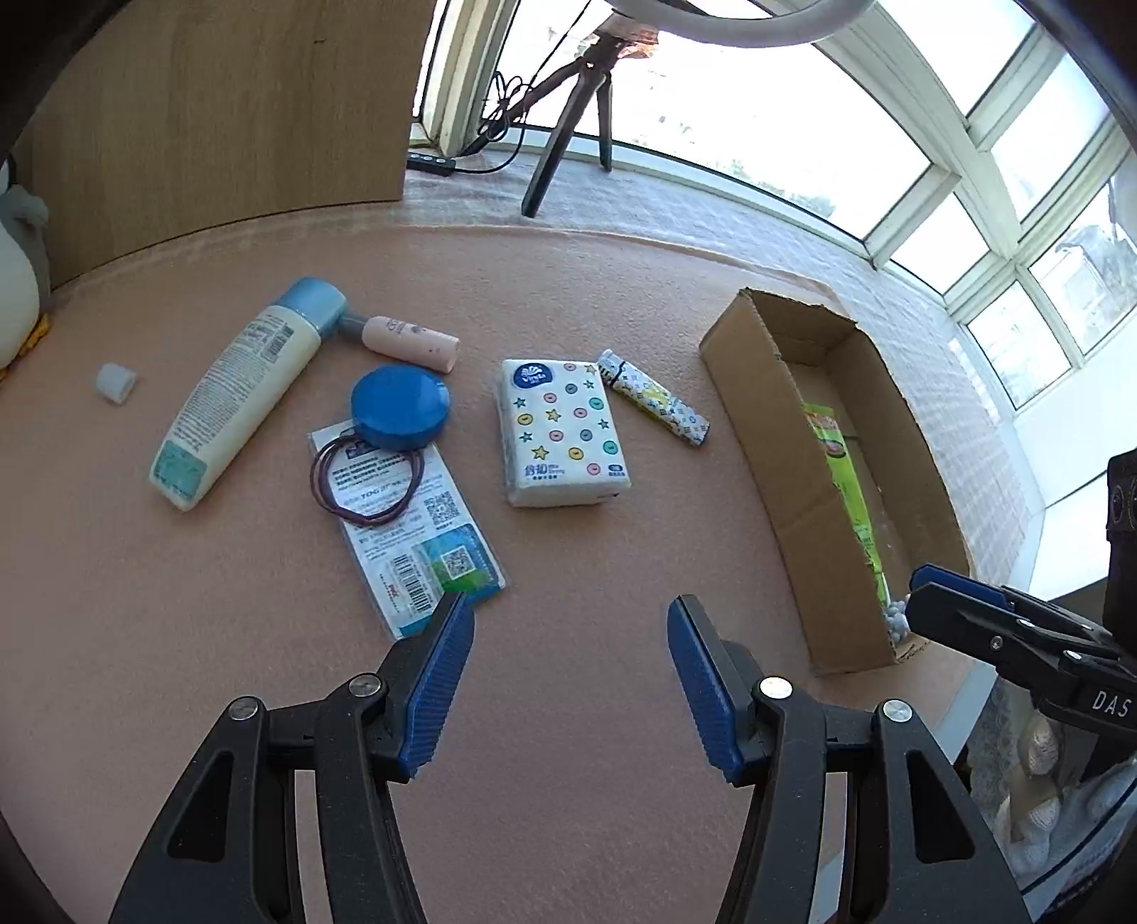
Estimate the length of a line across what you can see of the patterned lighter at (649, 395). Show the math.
Actual size ~ 8.2 cm
Endpoints: (599, 359), (705, 436)
Size in pixels = sqrt((705 - 599)**2 + (436 - 359)**2) = 131 px
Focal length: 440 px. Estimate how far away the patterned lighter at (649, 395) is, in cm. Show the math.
Depth = focal length * actual size / size in pixels = 440 * 8.2 / 131 = 27.5 cm
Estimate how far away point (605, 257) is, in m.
0.34
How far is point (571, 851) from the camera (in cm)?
14.8
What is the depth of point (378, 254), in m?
0.26
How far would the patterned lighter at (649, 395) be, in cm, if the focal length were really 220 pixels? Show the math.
Depth = focal length * actual size / size in pixels = 220 * 8.2 / 131 = 13.8 cm
